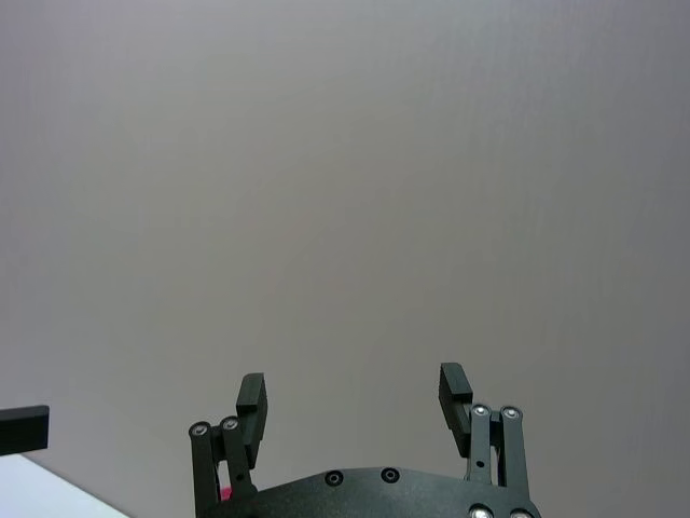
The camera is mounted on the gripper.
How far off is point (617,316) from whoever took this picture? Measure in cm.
24.7 centimetres
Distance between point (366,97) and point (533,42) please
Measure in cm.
11.8 centimetres
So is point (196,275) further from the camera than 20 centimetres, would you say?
yep
